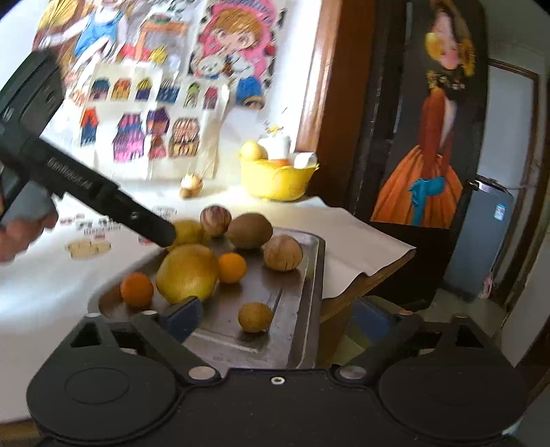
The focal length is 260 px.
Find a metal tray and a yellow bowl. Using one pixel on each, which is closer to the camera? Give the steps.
Metal tray: pixel (293, 294), depth ≈ 27.1 cm
Yellow bowl: pixel (264, 179), depth ≈ 58.7 cm
Compare the depths: 27.1 < 58.7
Closer: metal tray
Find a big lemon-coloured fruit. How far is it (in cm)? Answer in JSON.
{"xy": [188, 272], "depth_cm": 21.4}
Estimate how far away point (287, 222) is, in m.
0.510
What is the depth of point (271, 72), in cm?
63.8
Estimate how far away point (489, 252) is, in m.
1.330
